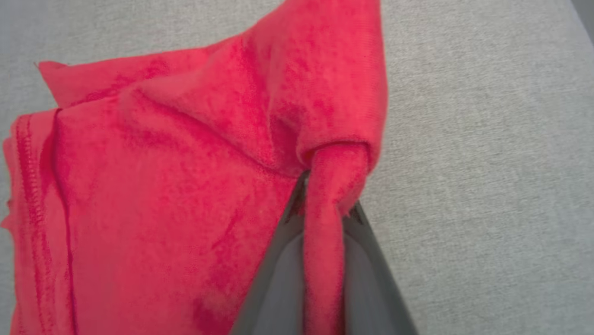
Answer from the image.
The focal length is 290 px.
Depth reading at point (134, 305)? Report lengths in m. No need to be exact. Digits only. 0.16
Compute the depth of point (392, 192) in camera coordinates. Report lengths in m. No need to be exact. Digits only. 0.18
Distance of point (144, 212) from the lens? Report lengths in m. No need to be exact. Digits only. 0.17
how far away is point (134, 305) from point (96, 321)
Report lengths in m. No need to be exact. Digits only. 0.03
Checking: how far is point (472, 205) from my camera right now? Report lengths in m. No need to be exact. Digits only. 0.17
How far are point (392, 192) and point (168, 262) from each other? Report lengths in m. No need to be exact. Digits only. 0.13
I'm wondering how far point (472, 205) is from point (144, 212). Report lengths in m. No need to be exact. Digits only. 0.19
